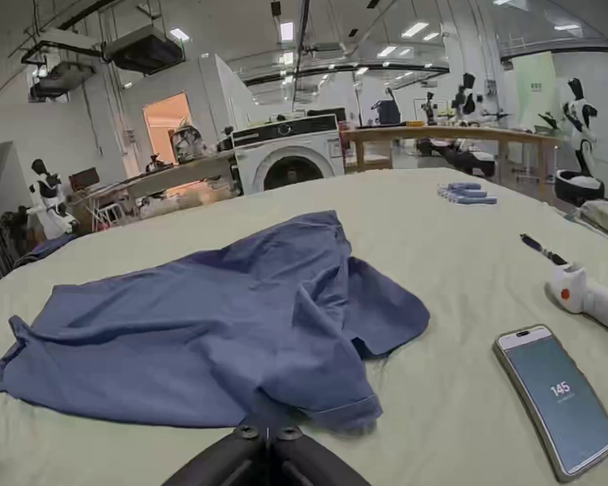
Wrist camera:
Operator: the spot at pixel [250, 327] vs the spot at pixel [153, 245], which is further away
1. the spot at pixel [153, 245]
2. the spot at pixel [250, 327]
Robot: 1
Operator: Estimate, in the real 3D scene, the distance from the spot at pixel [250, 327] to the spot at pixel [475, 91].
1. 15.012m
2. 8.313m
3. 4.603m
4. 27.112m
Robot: 3
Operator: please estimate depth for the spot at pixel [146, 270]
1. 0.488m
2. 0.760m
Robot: 1
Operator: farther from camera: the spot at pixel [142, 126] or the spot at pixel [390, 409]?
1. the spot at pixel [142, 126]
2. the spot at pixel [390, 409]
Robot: 1
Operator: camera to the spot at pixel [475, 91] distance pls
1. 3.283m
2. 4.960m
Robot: 1
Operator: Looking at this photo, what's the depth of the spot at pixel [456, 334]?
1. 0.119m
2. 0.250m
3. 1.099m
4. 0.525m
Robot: 2
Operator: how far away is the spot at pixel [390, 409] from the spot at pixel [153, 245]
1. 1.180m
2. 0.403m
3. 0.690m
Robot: 3
